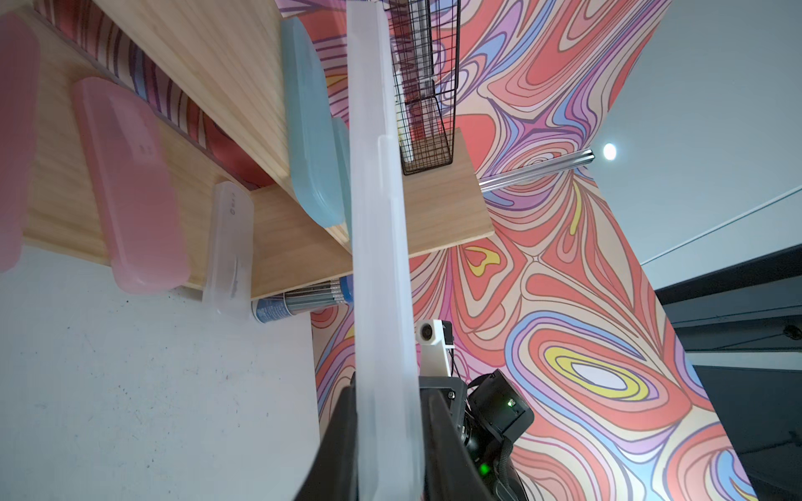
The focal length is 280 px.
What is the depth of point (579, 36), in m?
0.554
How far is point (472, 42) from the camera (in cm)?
51.6
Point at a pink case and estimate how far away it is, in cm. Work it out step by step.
Location: (138, 207)
Opposite edges: (108, 81), (157, 291)
Span in the image = √((157 - 108)² + (291 - 81)²) = 216 px
True span ≈ 21.7 cm
Distance from the camera = focal length · true span / span in the image = 280 · 21.7 / 216 = 28.1 cm
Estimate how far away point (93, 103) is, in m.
0.281
